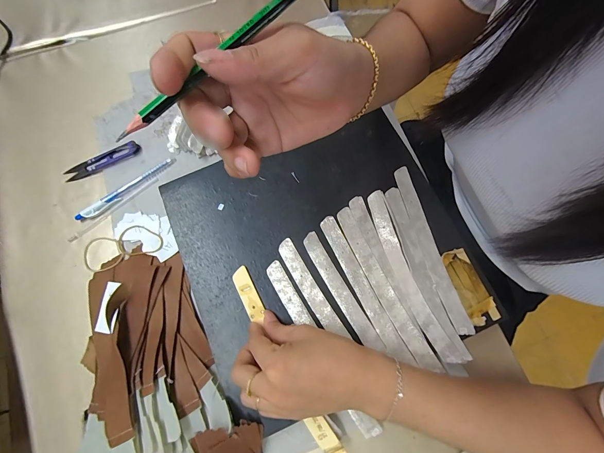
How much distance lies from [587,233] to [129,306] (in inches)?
15.64

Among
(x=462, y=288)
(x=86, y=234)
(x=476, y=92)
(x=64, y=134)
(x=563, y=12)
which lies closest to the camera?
(x=563, y=12)

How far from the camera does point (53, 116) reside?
0.41 m

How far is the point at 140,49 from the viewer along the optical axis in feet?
1.46

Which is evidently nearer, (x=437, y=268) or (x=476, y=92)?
(x=476, y=92)

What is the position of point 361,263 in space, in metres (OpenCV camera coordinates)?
(0.067, 0.041, 0.324)

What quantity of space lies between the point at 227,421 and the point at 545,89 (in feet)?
1.19

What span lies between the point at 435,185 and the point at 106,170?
0.43 metres

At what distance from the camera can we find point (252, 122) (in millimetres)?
190

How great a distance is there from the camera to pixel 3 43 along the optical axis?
43.1 cm

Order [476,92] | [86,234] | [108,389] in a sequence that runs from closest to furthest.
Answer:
[476,92], [108,389], [86,234]

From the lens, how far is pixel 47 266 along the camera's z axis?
346 millimetres

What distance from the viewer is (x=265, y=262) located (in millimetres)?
328

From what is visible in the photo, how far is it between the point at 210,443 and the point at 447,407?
0.20 meters

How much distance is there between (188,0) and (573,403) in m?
0.70

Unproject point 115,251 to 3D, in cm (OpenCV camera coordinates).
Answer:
(-22.7, 3.0, 35.1)

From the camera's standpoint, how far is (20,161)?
38.5 cm

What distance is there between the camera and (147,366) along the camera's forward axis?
282 millimetres

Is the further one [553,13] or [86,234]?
[86,234]

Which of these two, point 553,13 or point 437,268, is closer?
point 553,13

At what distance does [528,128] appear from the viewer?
8.00 inches

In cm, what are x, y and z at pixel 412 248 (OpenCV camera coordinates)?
(12.7, 2.6, 33.0)

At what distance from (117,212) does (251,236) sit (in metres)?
0.18
